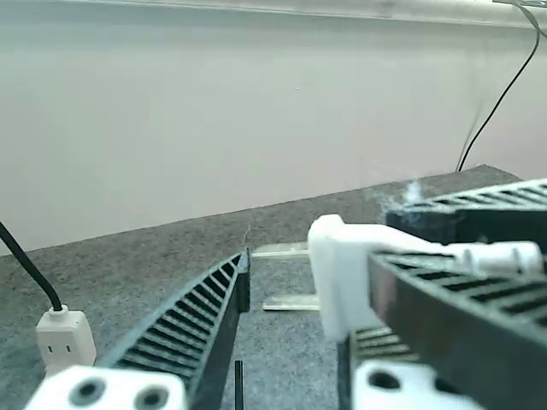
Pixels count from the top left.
1. which one is more distant the point at (44, 154) or the point at (350, 169)
the point at (350, 169)
2. Distance of the point at (332, 365) from the lens? No need to be exact.
roughly 346 millimetres
3. please estimate depth for the point at (517, 105)
No need to be exact.
roughly 769 millimetres
